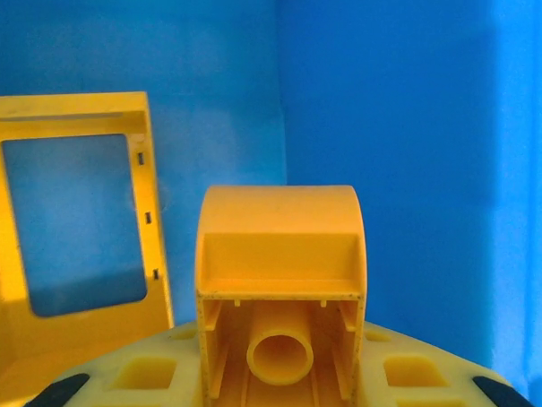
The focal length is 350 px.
How much more depth does point 37,179 have than point 416,56 in centimetres? A rough figure will do. Just the number.
4
Camera distance of point 153,116 in centimetres? A rough figure will do. Just the number.
15
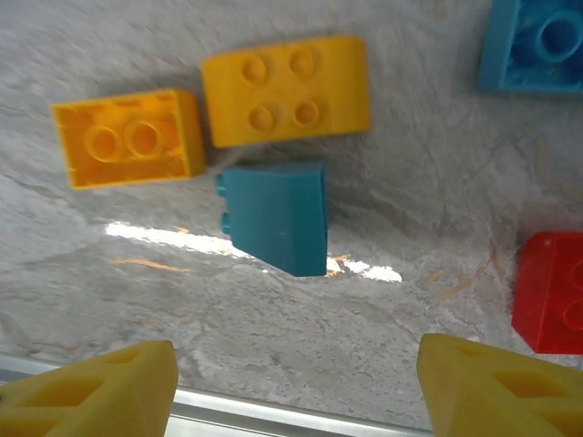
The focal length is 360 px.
How much more depth does point 18,125 have than point 548,330 in centimetres? A rough figure will do. Just the number.
2
Camera distance of point 254,319 in centimetres? A rough figure will do. Just the number.
17
